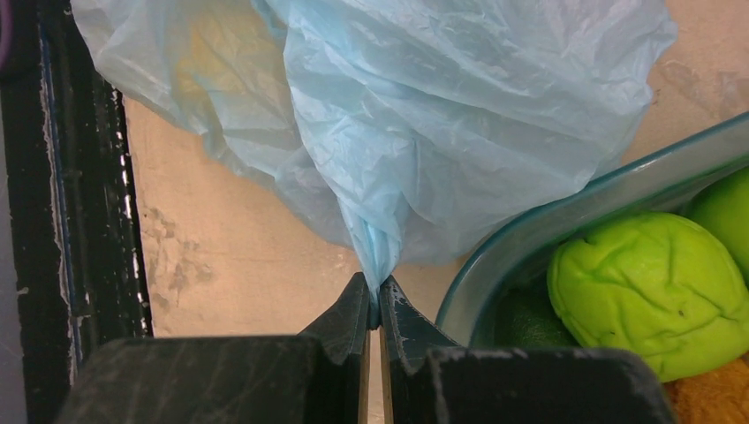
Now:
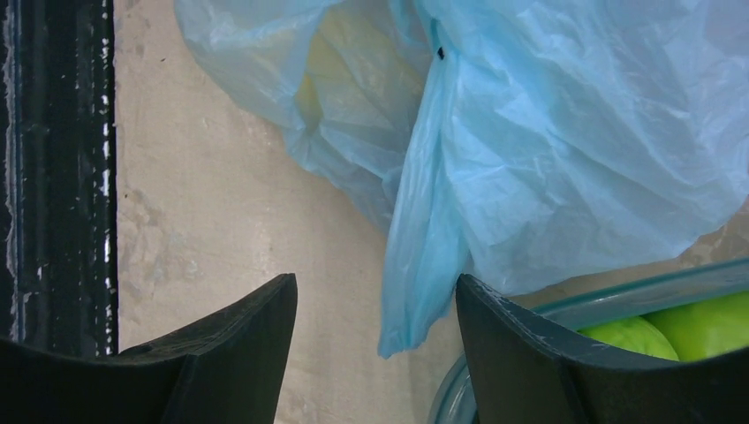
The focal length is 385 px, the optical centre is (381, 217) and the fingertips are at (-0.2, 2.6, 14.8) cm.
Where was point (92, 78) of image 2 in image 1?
[107, 119]
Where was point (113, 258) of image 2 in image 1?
[142, 274]
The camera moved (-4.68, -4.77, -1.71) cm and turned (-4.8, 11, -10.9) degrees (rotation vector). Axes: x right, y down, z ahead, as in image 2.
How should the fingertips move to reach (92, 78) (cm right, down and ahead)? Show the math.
Match in image 1: (107, 119)
Lens distortion: small
With the camera's turn undone = (107, 119) rotated by (4.8, -11, 10.9) degrees = (-2, -7)
Shift in x = -2 - 92 = -94 px
Pixels from centre = -2 - 381 = -383 px
Depth = (focal length · move right - pixels from centre · move ahead) / shift = (385 · (-4.68) - (-383) · (-1.71)) / (-94) = (-1801.8 - 654.93) / (-94) = -2456.73 / (-94) = 26.1 cm
Right of the camera ≈ -19.9 cm
Down from the camera ≈ -9.6 cm
Offset = (right, down, depth) - fingertips = (-19.9, -9.6, 26.1) - (-0.2, 2.6, 14.8) = (-19.7, -12.2, 11.3) cm
Between the fingers? no
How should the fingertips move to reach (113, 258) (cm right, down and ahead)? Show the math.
Match in image 1: (142, 274)
Lens distortion: small
With the camera's turn undone = (142, 274) rotated by (4.8, -11, 10.9) degrees = (21, 187)
Shift in x = 21 - 113 = -92 px
Pixels from centre = 21 - 381 = -360 px
Depth = (focal length · move right - pixels from centre · move ahead) / shift = (385 · (-4.68) - (-360) · (-1.71)) / (-92) = (-1801.8 - 615.6) / (-92) = -2417.4 / (-92) = 26.3 cm
Right of the camera ≈ -18.6 cm
Down from the camera ≈ 2.8 cm
Offset = (right, down, depth) - fingertips = (-18.6, 2.8, 26.3) - (-0.2, 2.6, 14.8) = (-18.4, 0.2, 11.5) cm
Between the fingers? no
